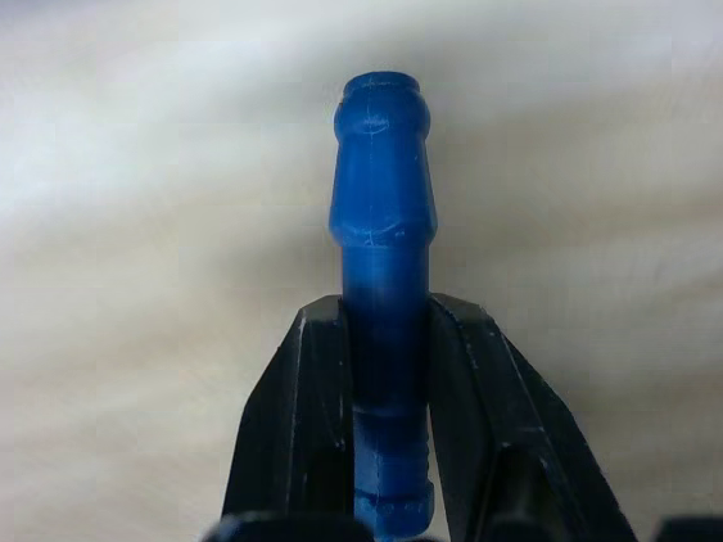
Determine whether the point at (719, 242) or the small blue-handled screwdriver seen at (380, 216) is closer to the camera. small blue-handled screwdriver seen at (380, 216)
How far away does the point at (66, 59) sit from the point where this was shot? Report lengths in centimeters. 16.9
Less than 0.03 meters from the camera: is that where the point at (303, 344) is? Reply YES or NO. NO
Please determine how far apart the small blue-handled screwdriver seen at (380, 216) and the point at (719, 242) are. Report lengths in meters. 0.098
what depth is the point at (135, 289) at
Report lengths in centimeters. 14.3
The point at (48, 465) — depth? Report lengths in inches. 5.3
